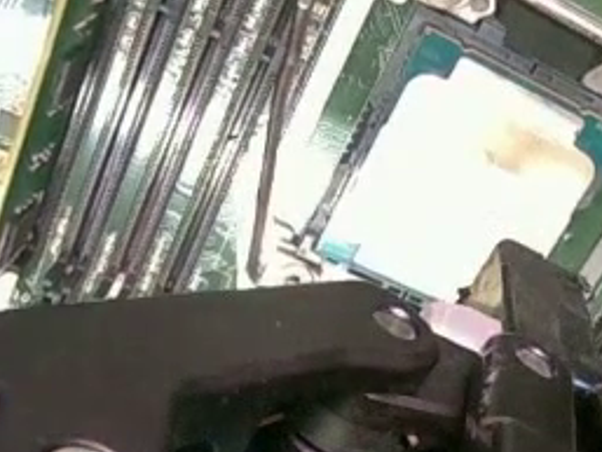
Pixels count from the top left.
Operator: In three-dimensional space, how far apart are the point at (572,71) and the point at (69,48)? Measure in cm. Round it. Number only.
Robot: 9
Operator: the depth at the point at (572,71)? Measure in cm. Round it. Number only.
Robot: 18
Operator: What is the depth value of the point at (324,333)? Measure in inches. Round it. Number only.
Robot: 4
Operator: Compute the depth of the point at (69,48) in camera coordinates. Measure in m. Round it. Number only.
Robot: 0.17
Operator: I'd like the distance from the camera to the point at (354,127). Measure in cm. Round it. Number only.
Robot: 20
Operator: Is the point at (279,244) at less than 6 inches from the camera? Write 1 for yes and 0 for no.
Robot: 0
